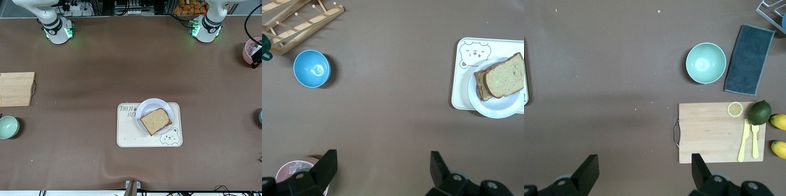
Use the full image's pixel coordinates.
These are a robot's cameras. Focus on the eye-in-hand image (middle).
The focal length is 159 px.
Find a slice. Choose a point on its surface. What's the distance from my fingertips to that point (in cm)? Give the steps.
Where the fingertips would meet: at (384, 159), depth ≈ 16.4 cm
Slice: at (506, 75), depth ≈ 51.5 cm
Forward = object depth - fingertip depth = 51.5 - 16.4 = 35.1 cm
Right of the fingertips ≈ 37.9 cm
Down from the fingertips ≈ -14.0 cm
Distance = √(forward² + right² + down²) = √(35.1² + 37.9² + (-14.0)²) = 53.5 cm
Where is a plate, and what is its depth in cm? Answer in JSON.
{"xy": [497, 107], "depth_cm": 60.0}
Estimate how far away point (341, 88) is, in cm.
62.4
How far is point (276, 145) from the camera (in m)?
0.664
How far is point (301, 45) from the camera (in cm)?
61.2
